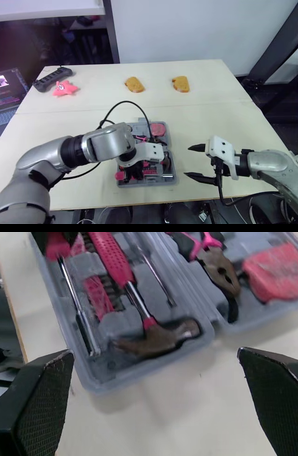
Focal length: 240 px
### What distance is there between the hammer located at 154,337 and the thin tester located at 144,256, in mm? No need to be exact. Tell me briefly.
95 mm or so.

### How far would I have to move to get from the pink tape measure located at 281,271 to the pink-handled screwdriver located at 104,241 in a straight line, in mm? No need to be exact. Tell me briefly.
~175 mm

### How far apart are the point at 183,346 and the point at 143,386 in real space, point to point, in mm? No need to be exact. Tell me briefly.
Around 47 mm.

### Let me check the distance from the point at 5,286 to the point at 55,355. Measure in mm. No need to be exact. Answer in a sentence.
It comes to 212 mm.

